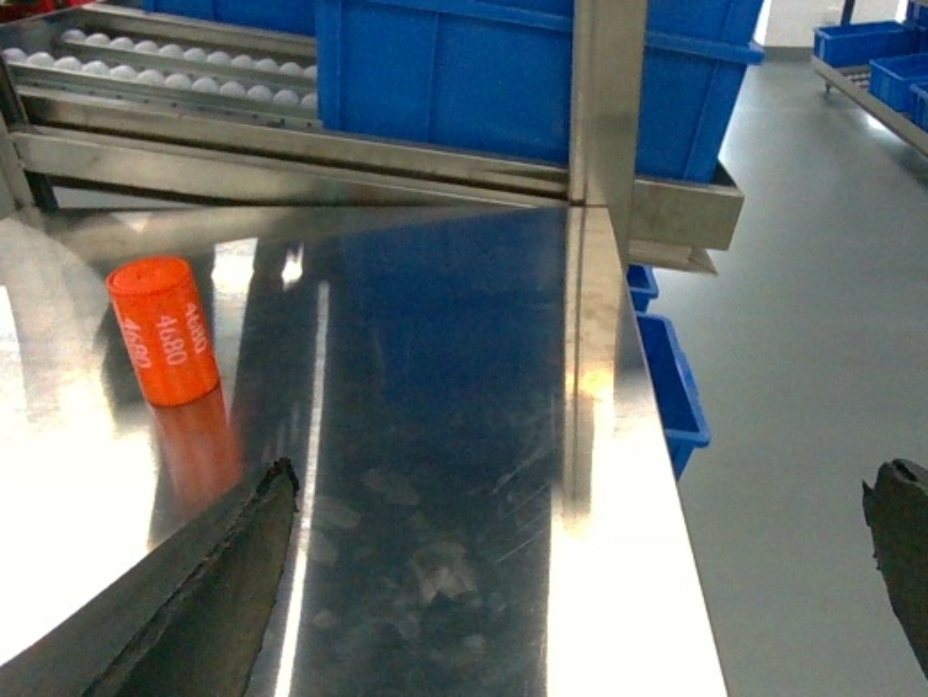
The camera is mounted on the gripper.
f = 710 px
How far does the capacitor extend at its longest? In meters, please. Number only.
0.094
